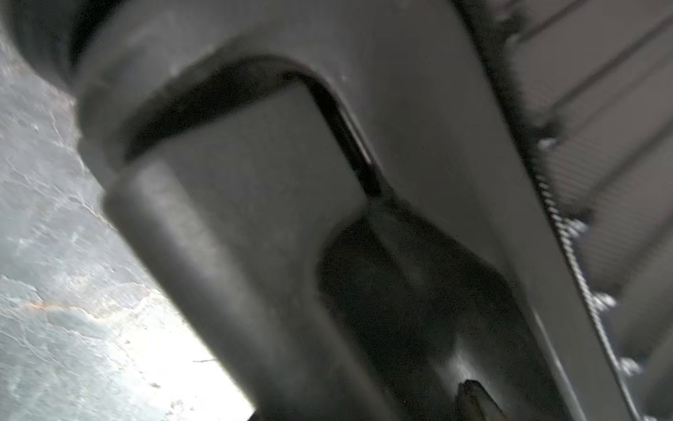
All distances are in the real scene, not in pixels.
Can you measure the spot at (x=114, y=391) to the spot at (x=89, y=333)? Answer: 4.4 cm.
Between the spot at (x=444, y=394) and the spot at (x=445, y=410), how far is it? Answer: 0.4 cm.
closer one? the spot at (x=445, y=410) / the spot at (x=89, y=333) Answer: The spot at (x=445, y=410).
Distance from the spot at (x=259, y=408) to the spot at (x=498, y=416)? Answer: 5.3 cm.
